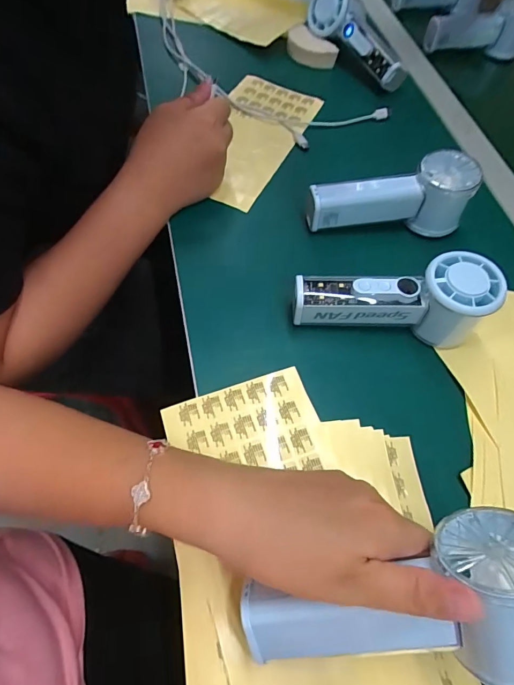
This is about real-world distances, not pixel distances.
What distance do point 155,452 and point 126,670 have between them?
0.26 metres

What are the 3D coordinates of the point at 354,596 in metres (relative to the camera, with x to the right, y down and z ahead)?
(0.043, 0.111, 0.176)

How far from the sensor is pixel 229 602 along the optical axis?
23.3 centimetres

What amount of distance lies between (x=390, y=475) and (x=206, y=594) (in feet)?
0.47

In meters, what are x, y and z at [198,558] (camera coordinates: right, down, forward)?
(-0.035, 0.128, 0.238)

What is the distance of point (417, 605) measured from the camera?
6.72 inches

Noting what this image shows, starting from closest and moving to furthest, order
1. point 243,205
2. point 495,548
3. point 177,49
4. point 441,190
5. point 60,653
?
1. point 495,548
2. point 60,653
3. point 441,190
4. point 243,205
5. point 177,49

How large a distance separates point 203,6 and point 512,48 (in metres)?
0.46

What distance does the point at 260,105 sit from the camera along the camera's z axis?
48.3cm

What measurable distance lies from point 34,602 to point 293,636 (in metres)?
0.22

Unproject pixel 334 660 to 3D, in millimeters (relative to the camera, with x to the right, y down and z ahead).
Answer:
(43, 175, 220)

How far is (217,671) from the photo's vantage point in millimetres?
216

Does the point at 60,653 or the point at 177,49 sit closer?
the point at 60,653

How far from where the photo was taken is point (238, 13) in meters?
0.57

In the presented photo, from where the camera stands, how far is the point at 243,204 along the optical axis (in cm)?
39.5

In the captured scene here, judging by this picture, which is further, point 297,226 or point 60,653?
point 297,226

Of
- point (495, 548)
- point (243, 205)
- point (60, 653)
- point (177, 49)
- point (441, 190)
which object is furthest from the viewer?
point (177, 49)

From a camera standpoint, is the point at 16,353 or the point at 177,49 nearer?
the point at 16,353

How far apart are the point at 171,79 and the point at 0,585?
0.57m

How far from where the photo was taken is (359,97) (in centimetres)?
49.7

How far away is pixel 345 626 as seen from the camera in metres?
0.19

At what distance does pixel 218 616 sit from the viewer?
0.752 ft

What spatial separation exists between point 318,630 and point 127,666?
0.810ft
